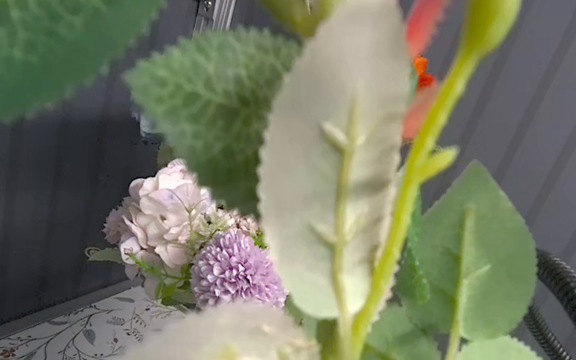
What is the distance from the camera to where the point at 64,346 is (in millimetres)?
589

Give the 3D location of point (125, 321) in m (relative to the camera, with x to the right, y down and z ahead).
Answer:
(-0.234, 0.197, 0.670)

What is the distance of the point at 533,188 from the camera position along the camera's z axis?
1.757 feet

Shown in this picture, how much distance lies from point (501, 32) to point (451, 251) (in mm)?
52

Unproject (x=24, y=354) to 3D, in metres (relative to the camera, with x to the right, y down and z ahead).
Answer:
(-0.315, 0.199, 0.558)

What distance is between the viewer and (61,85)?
0.263 feet

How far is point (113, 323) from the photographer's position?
0.66m

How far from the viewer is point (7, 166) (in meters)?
0.56

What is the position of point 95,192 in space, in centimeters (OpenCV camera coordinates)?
(-26.3, 2.2, 67.4)

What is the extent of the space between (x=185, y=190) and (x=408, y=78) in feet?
0.93

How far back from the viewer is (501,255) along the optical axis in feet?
0.35

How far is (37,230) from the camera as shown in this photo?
61.5cm

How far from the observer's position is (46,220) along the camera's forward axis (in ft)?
2.05

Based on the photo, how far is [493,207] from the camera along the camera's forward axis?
0.359ft
